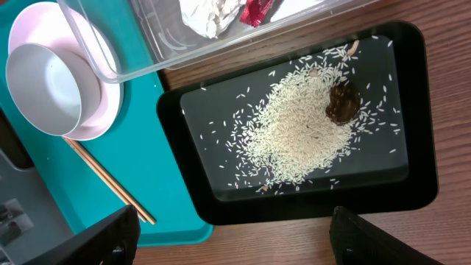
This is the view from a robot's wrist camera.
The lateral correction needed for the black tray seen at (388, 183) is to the right.
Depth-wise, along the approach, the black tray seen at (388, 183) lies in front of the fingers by 158mm.
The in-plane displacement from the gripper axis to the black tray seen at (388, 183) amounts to 181mm right and 101mm down.
